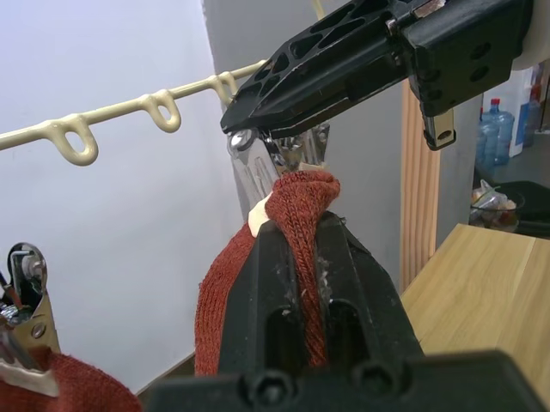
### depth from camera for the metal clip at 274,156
Close to 12.3 cm.

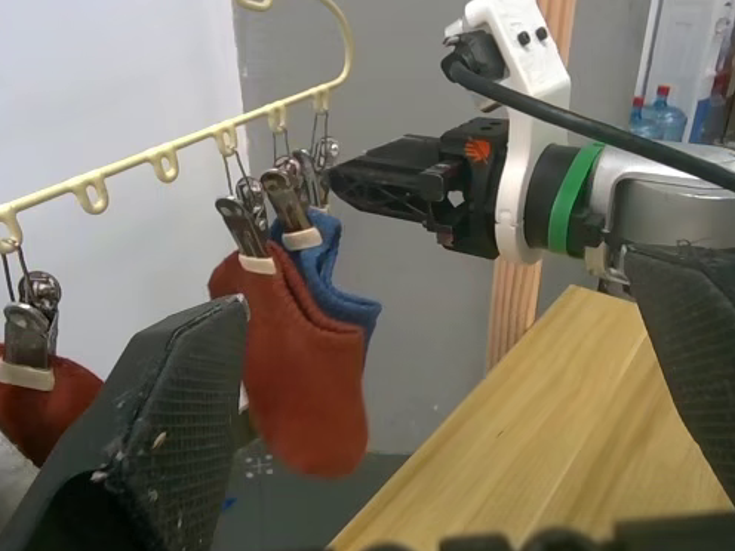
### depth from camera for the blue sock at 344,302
Close to 28.4 cm.

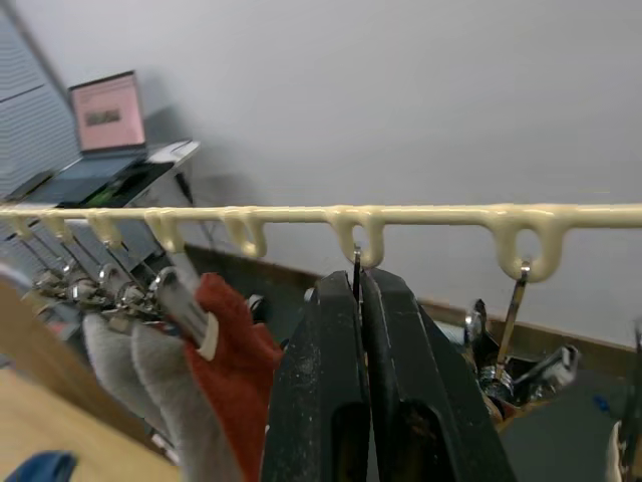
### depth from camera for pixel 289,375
Close to 6.7 cm.

